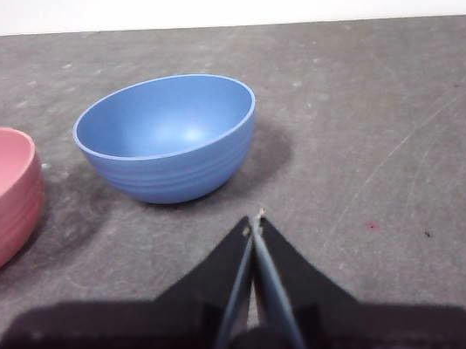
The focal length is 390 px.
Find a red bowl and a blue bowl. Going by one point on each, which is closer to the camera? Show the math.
Red bowl: at (11, 216), depth ≈ 26.1 cm
Blue bowl: at (166, 140), depth ≈ 38.8 cm
Depths: 26.1 < 38.8
Answer: red bowl
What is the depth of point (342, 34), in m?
0.662
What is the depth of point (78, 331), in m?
0.052
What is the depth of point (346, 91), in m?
0.479
